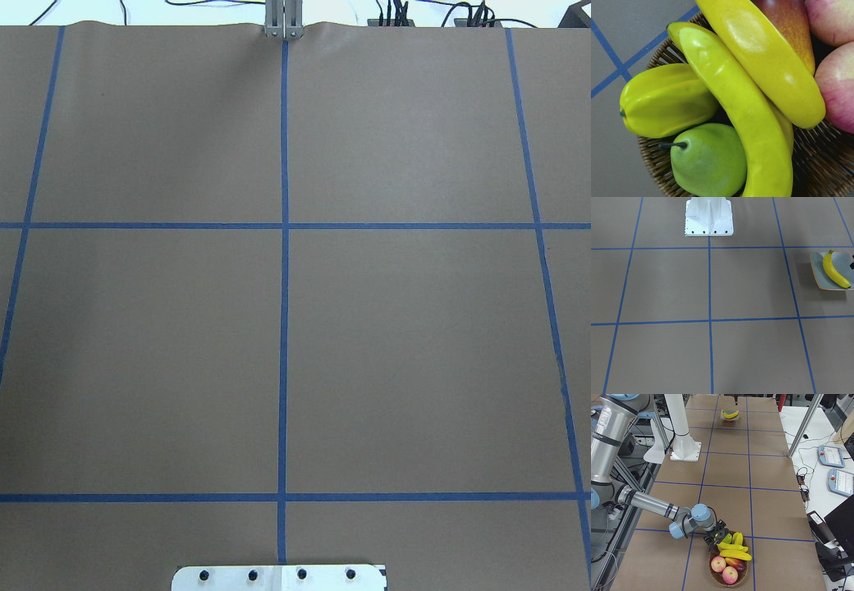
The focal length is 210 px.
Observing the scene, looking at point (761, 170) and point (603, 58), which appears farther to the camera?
point (603, 58)

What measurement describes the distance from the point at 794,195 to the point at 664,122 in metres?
0.147

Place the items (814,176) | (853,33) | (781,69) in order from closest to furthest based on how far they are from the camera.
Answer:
1. (781,69)
2. (853,33)
3. (814,176)

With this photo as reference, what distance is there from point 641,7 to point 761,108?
247 millimetres

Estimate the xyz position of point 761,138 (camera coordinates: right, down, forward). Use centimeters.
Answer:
(3.0, 3.2, 16.6)

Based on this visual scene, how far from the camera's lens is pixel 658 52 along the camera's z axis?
9.44 inches

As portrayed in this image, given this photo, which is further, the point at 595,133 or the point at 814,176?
the point at 595,133

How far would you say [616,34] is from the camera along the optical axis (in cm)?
30.3

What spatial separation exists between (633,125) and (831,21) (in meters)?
0.196

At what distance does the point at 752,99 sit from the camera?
0.543ft

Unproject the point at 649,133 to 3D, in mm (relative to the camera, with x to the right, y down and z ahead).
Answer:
(-64, 30, 185)

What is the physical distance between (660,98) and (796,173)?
0.161 m

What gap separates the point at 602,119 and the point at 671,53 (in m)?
0.133

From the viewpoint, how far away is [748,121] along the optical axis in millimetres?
167

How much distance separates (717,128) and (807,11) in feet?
0.456

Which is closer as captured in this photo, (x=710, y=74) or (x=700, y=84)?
(x=710, y=74)

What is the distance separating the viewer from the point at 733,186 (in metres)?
0.181

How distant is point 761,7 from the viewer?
19.7 cm

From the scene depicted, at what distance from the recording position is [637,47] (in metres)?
0.294

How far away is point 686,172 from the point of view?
0.169 meters

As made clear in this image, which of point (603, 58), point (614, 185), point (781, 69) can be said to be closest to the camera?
point (781, 69)

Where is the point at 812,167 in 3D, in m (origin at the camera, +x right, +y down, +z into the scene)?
(0.092, 0.071, 0.218)

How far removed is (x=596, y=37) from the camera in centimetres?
30.7
